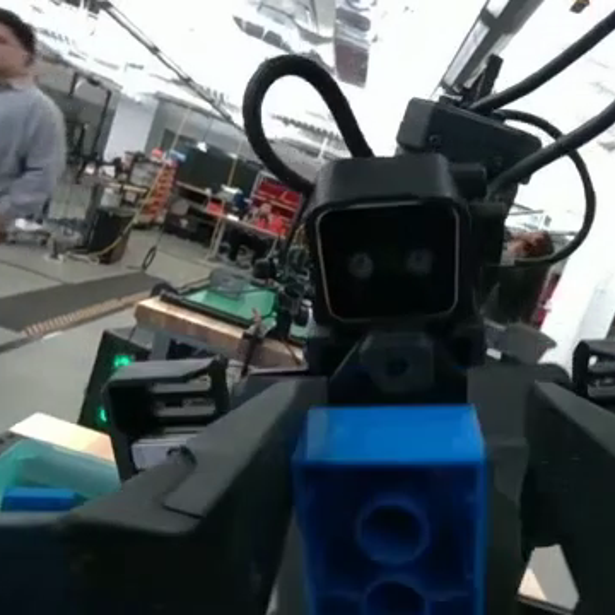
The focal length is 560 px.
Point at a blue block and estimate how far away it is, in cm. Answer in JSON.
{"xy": [392, 477], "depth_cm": 8.9}
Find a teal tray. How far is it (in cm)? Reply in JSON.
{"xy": [35, 463], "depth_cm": 59.7}
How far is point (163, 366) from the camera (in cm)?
17.1
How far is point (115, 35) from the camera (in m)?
5.556
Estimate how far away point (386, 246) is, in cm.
16.4
